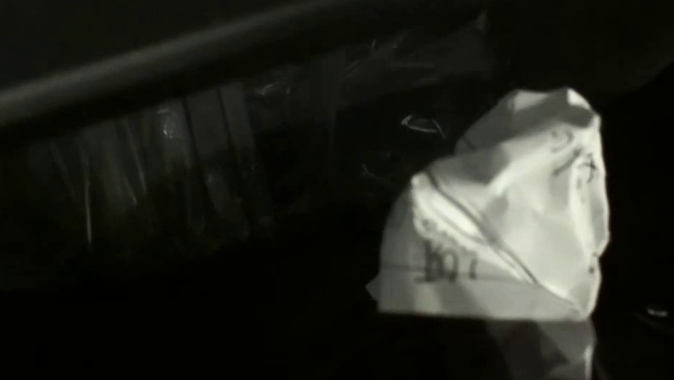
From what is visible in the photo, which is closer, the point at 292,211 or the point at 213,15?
the point at 213,15

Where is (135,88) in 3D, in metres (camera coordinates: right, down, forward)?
(-0.033, -0.017, 0.091)

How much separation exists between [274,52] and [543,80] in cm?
35.1

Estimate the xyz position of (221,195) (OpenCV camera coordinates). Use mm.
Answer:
(-100, 5, 467)

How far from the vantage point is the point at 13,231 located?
0.309 m

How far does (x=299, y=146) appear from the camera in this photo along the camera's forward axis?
0.465m

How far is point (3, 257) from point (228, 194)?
191mm

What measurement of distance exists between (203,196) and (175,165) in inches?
1.39

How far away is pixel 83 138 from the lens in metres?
0.378

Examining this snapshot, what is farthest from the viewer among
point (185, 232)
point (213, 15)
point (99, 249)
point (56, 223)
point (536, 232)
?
point (185, 232)

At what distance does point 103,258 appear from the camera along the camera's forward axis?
0.382m

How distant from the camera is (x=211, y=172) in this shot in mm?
466

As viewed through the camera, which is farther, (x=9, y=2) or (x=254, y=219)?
(x=254, y=219)

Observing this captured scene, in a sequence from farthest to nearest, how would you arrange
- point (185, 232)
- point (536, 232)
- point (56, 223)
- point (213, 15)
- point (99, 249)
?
point (185, 232) > point (99, 249) > point (56, 223) > point (536, 232) > point (213, 15)

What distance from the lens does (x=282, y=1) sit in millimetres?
87

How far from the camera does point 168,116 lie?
0.451 metres

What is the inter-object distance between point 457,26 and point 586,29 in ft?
0.509

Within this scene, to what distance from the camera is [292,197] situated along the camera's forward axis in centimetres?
46.7

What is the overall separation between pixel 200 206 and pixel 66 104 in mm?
379

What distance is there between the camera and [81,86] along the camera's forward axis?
0.089 meters

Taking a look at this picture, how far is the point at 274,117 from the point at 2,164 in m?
0.210

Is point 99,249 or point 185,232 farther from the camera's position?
point 185,232

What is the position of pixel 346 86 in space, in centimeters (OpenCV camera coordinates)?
(0.9, -9.0, 46.1)
